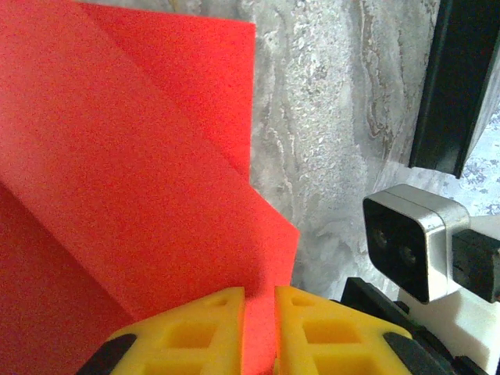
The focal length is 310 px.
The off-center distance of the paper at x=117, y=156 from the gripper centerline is 3 centimeters left.
